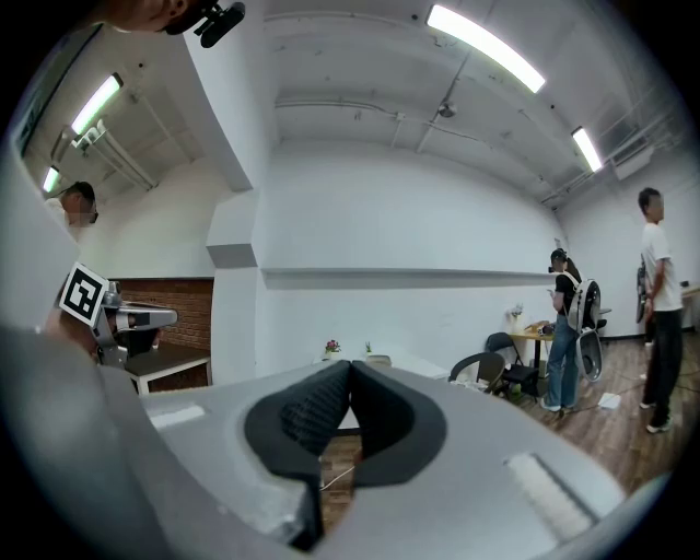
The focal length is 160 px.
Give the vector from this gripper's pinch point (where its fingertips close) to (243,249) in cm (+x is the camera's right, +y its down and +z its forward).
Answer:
(-80.7, -26.7, 100.1)

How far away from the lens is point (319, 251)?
1.328 metres

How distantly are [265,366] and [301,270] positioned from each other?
2.906 ft

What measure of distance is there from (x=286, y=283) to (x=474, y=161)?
9.935 feet

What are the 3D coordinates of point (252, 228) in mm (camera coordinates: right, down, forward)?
(-751, -380, 1112)

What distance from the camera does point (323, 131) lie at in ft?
5.096

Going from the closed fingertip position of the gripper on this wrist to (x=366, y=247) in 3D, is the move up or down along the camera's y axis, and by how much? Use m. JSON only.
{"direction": "up", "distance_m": 0.312}

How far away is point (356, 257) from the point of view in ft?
4.423

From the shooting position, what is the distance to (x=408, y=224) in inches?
58.48

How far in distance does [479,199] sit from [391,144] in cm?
135.5

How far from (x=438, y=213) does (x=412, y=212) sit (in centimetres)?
31.1

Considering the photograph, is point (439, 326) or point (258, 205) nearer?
point (258, 205)

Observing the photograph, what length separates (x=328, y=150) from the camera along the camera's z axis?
1.600 meters

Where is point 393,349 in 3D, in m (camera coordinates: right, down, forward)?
(0.373, 0.638, 1.391)

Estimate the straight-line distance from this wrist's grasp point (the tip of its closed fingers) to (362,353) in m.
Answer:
1.386

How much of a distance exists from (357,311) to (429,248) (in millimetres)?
884

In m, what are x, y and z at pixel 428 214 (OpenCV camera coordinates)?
(0.786, -0.651, 1.548)

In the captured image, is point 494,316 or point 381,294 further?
point 494,316

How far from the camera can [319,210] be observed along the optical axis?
1410 millimetres

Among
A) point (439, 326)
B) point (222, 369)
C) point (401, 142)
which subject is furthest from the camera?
point (401, 142)

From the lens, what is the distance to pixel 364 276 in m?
1.488

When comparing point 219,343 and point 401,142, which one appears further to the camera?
point 401,142

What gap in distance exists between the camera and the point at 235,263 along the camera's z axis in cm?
117.6

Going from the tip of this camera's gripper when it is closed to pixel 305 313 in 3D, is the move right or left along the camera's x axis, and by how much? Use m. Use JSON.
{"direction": "left", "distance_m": 0.383}

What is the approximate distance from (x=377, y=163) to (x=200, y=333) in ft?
8.354

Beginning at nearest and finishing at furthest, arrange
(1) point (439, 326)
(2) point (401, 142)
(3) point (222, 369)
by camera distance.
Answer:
(3) point (222, 369), (1) point (439, 326), (2) point (401, 142)

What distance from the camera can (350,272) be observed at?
1.477m
